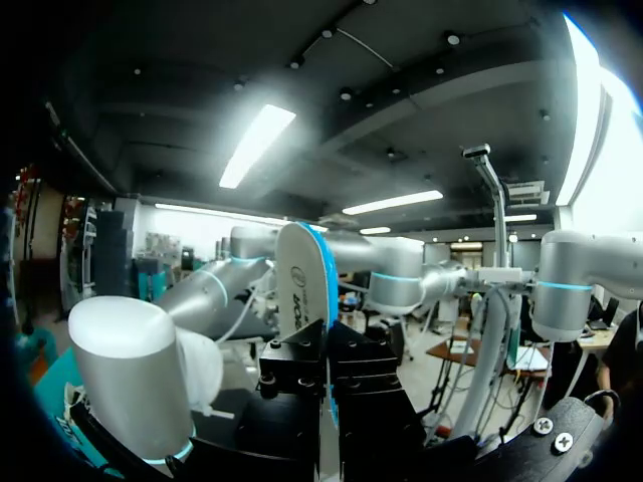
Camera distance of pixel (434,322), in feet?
12.7 feet.
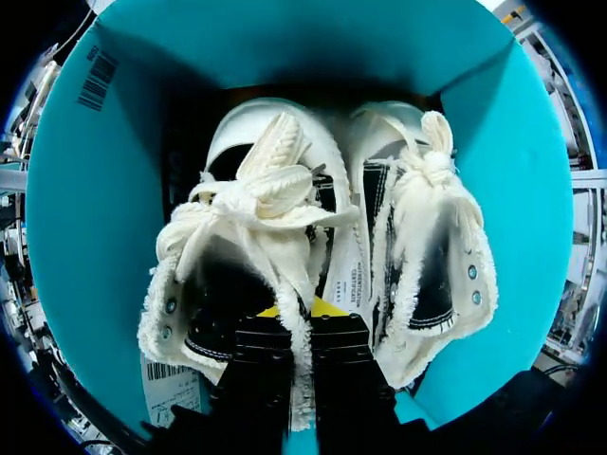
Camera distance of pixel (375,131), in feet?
0.4 feet.
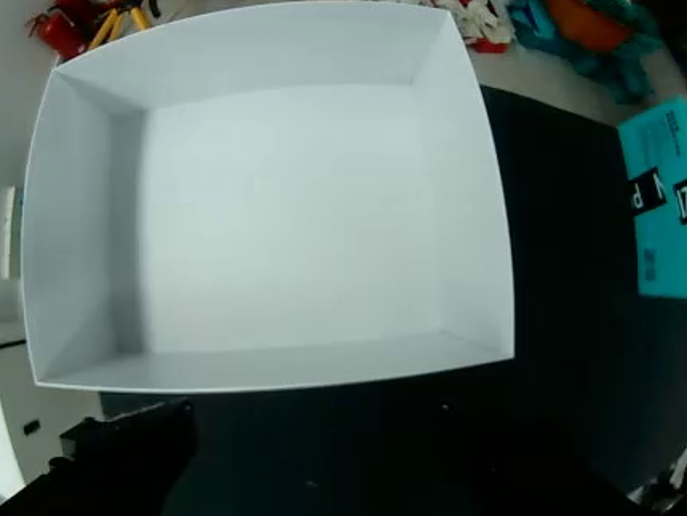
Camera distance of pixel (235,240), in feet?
1.1 feet.
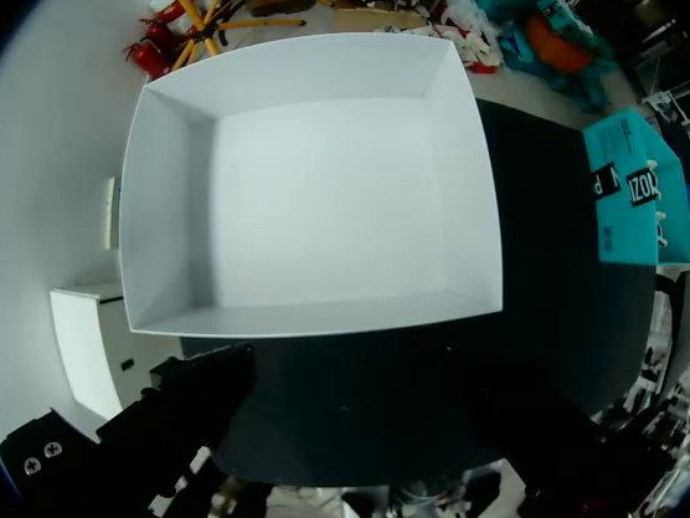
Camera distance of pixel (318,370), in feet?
1.1 feet.
